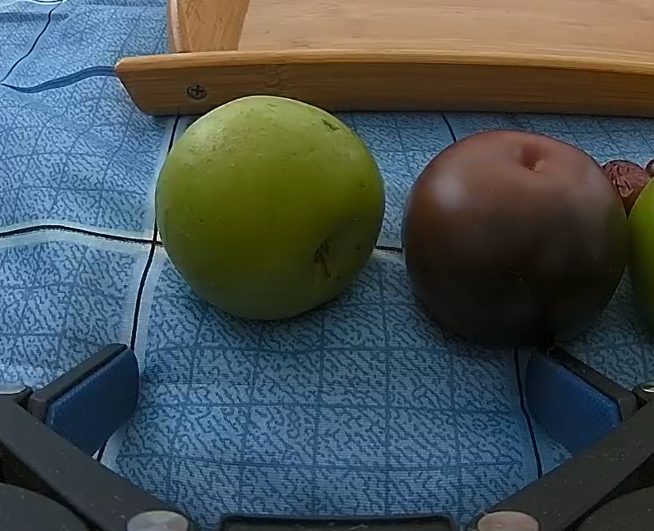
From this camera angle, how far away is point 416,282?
15.6cm

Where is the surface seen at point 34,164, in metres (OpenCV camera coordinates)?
(-0.112, -0.037, 0.206)

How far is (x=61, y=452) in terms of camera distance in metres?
0.076

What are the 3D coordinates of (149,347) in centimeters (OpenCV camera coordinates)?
(-4.8, 2.3, 15.8)

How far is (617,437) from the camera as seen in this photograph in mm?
78

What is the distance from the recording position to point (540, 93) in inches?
8.89

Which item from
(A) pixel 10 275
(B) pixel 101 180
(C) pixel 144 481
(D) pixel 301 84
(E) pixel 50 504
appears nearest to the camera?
(E) pixel 50 504

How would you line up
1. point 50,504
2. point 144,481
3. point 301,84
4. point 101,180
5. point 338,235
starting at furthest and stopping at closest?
point 301,84 → point 101,180 → point 338,235 → point 144,481 → point 50,504

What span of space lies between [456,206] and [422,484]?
67 mm

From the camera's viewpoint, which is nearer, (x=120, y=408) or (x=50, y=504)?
(x=50, y=504)

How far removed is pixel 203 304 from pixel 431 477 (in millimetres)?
79

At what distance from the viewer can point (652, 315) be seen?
0.151m

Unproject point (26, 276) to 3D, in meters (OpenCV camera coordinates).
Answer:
(-0.095, 0.005, 0.173)

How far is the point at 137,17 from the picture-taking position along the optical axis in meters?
0.291

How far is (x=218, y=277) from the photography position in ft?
0.483

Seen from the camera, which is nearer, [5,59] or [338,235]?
[338,235]

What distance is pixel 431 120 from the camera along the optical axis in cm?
23.1

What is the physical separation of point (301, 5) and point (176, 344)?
21.1cm

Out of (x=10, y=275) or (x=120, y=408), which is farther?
(x=10, y=275)

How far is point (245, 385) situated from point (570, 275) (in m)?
0.085

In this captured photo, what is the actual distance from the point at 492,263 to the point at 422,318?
0.104 ft

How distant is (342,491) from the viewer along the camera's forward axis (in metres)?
0.131

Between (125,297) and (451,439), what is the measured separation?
99mm
